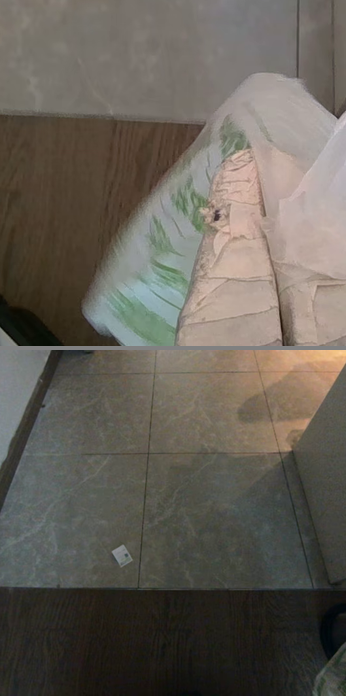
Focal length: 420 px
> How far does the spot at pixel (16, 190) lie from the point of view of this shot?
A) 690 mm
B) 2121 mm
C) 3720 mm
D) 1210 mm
A) 690 mm
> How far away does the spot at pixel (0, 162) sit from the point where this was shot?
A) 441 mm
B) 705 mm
B) 705 mm
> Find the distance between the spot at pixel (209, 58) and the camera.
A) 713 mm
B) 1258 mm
A) 713 mm
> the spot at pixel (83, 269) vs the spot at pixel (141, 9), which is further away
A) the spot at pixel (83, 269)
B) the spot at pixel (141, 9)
B) the spot at pixel (141, 9)
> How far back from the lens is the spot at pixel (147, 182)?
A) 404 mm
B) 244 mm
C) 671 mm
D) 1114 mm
C) 671 mm
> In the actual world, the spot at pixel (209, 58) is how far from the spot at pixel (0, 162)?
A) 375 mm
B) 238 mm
A) 375 mm
